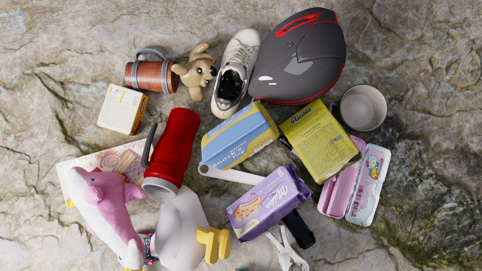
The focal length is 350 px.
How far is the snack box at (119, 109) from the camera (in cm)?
83.8
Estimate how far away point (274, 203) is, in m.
0.768
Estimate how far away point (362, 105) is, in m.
0.816
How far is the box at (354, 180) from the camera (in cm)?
84.1
